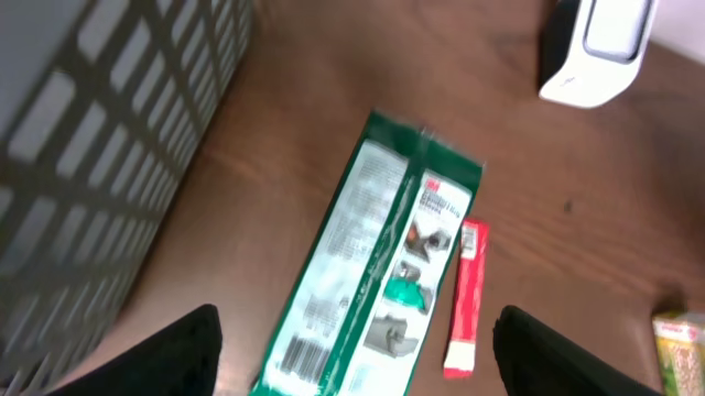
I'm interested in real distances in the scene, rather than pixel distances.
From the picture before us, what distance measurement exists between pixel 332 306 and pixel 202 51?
0.759ft

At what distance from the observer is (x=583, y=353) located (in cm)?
6.7

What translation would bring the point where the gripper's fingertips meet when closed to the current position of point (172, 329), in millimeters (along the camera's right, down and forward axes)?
(-39, -5, -18)

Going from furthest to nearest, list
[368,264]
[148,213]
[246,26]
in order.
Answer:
[368,264] → [246,26] → [148,213]

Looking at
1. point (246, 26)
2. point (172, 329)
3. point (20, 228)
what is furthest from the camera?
point (246, 26)

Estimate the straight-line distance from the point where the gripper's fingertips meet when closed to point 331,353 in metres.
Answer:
0.25

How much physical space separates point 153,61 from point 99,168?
0.05 metres

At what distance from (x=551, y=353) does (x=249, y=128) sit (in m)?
0.33

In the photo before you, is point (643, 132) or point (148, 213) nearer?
point (148, 213)

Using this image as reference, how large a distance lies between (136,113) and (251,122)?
0.659ft

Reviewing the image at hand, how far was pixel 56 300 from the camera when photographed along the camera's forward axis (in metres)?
0.15

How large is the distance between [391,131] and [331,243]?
0.14 meters

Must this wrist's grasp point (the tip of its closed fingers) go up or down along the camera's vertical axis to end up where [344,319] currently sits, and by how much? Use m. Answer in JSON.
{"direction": "down", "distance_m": 0.077}

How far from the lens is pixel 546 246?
40.0 centimetres

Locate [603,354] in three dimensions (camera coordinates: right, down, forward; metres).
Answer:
(0.276, 0.174, 0.394)

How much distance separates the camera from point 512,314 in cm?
8.6

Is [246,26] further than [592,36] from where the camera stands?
No

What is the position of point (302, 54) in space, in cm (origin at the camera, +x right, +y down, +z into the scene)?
(-5.5, -15.2, 37.5)

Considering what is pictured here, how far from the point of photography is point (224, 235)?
1.081ft

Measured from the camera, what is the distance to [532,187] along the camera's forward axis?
0.41m

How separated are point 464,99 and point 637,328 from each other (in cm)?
33.1

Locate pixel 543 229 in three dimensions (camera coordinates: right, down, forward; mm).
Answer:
(213, 35, 403)

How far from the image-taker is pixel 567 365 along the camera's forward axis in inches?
2.55

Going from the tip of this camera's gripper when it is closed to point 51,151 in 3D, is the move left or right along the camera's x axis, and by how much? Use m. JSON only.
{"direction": "left", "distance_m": 0.095}

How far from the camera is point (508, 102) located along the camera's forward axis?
0.42m

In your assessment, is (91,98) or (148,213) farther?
(148,213)

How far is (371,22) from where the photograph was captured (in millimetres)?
399
